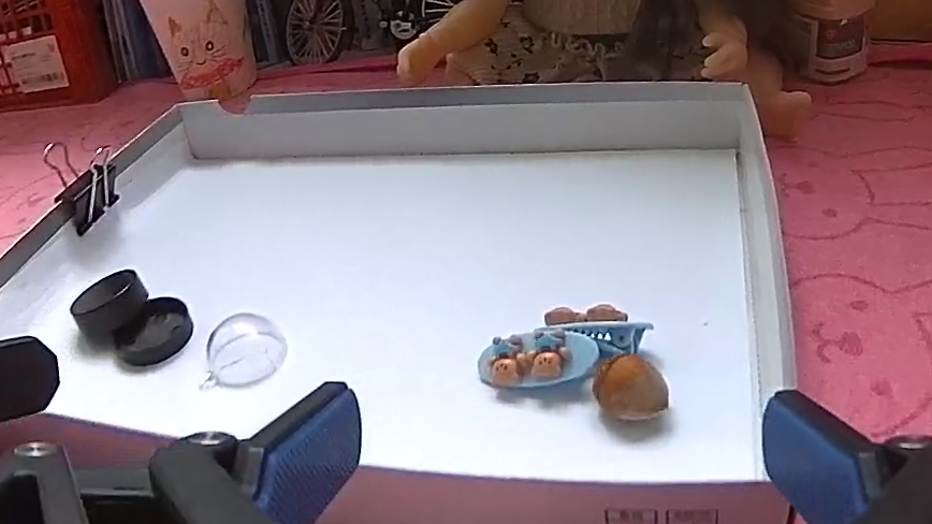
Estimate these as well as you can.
how far is the black binder clip @ (86,191) from the brown nut @ (629,390) in real life
Estimated: 0.27 m.
Compare the depth of the brown nut @ (629,390) and the black binder clip @ (86,191); which is closer to the camera?
The brown nut, by the look of it.
Let's figure out how wide the brown nut @ (629,390) is.
I'd put it at 0.02 m.
